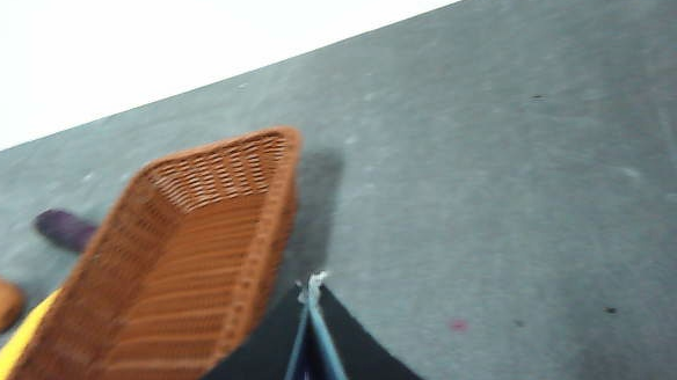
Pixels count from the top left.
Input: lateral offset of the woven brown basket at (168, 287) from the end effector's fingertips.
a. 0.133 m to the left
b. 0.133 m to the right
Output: a
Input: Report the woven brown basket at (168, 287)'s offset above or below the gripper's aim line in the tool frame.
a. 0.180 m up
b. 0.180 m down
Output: b
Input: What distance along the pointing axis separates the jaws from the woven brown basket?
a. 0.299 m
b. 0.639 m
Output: a
